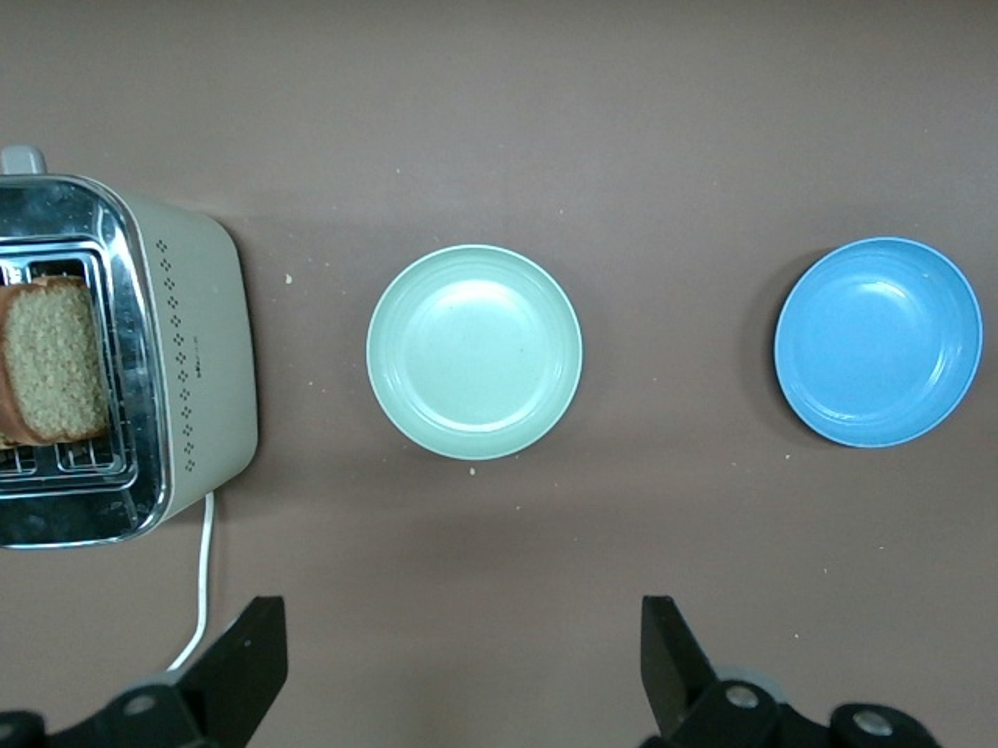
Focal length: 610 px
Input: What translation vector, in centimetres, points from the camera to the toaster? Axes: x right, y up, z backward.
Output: (-23.7, 8.0, -41.1)
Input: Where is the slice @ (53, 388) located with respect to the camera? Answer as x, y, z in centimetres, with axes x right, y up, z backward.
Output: (-28.4, -0.5, -37.7)
